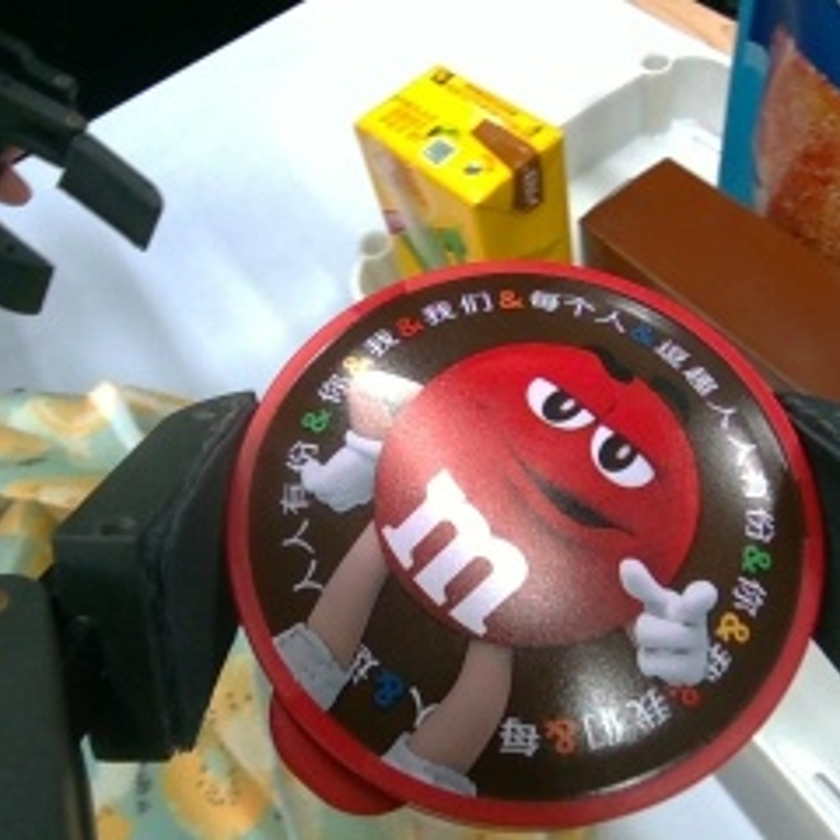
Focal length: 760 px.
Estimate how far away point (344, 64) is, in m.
0.463
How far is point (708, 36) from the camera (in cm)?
42.3
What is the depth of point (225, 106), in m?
0.462
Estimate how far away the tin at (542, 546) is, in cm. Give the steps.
Real span ≈ 6.5 cm
Opposite edges: (229, 546), (820, 546)
Span in pixels = 820 - 229 = 591 px
Depth = focal length * real span / span in pixels = 760 * 6.5 / 591 = 8.4 cm
